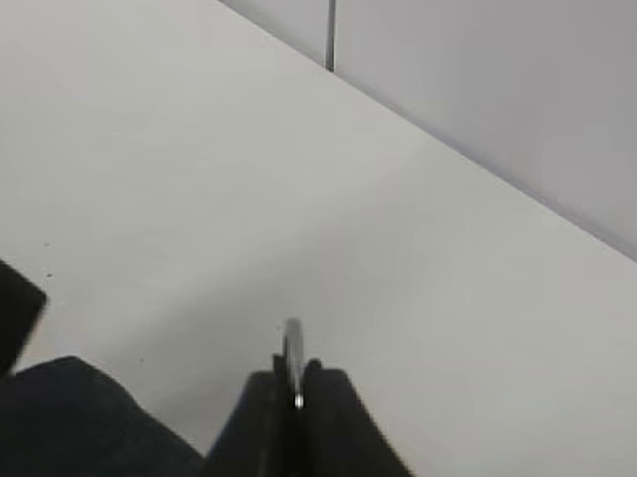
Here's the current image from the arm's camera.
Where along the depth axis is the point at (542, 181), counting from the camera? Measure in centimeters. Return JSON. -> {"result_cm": 42.0}
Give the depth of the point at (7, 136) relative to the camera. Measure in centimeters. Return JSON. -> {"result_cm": 46.5}
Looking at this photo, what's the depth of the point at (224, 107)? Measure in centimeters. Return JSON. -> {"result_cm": 48.1}
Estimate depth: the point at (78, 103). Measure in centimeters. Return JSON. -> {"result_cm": 48.3}
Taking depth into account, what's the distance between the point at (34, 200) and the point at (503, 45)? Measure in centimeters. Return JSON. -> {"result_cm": 25.9}
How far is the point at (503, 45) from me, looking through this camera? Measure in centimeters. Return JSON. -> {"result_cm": 39.0}
